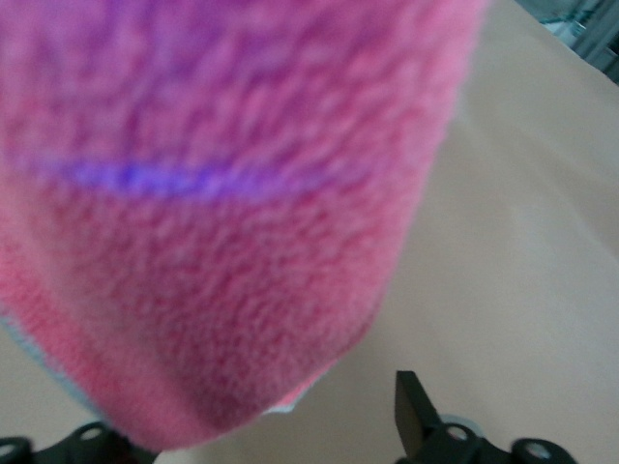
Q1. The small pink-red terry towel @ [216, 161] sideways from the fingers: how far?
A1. Best guess: 0.9 centimetres to the left.

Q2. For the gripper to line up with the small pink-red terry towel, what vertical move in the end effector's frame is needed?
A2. A correction of 8.5 centimetres up.

